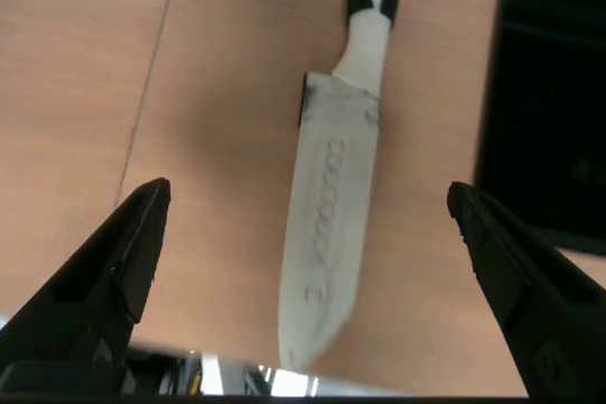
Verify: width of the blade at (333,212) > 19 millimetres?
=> Yes.
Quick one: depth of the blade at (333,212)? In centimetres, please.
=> 19.1 centimetres.
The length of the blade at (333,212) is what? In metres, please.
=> 0.147 metres.
